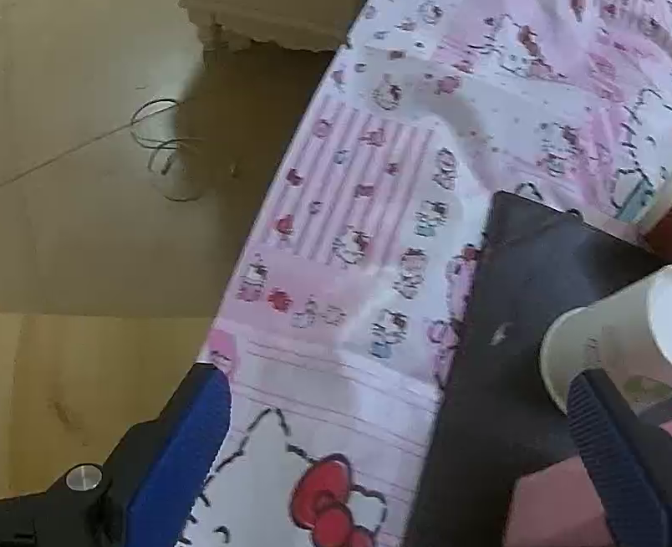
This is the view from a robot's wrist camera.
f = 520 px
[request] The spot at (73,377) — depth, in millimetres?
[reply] Approx. 577 millimetres
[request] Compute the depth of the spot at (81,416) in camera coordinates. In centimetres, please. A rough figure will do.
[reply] Approx. 56 centimetres
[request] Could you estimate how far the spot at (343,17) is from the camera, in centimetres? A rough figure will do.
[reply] Approx. 74 centimetres
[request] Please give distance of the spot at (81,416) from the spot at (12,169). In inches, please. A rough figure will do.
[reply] Approx. 21 inches
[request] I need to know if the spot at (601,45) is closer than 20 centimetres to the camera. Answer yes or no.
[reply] No
